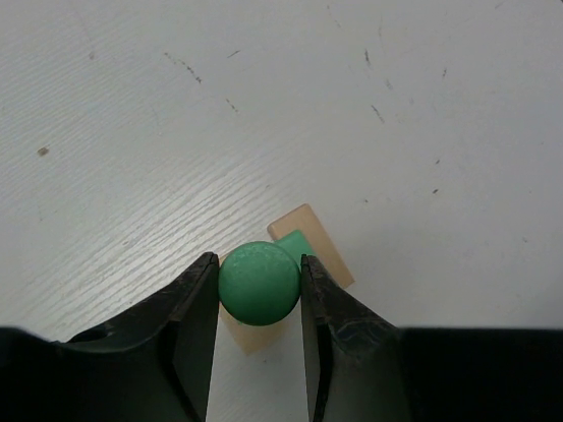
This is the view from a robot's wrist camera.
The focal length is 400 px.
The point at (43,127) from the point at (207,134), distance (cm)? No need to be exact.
A string stretched from the point at (43,127) to the point at (207,134) would measure 11 centimetres.
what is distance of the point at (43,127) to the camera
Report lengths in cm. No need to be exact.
The point at (43,127) sits 26 centimetres from the camera.
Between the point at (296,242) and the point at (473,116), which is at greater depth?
Between the point at (473,116) and the point at (296,242), the one that lies farther from the camera is the point at (473,116).
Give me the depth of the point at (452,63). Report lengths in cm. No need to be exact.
The distance between the lens and the point at (452,63) is 30 centimetres.
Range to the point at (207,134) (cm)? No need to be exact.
The point at (207,134) appears at a camera distance of 27 centimetres.
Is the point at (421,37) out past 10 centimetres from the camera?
Yes
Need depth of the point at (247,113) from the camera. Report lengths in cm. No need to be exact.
In camera coordinates, the point at (247,113) has a depth of 28 centimetres.
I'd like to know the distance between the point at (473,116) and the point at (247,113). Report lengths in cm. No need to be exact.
The distance of the point at (473,116) from the point at (247,113) is about 17 centimetres.
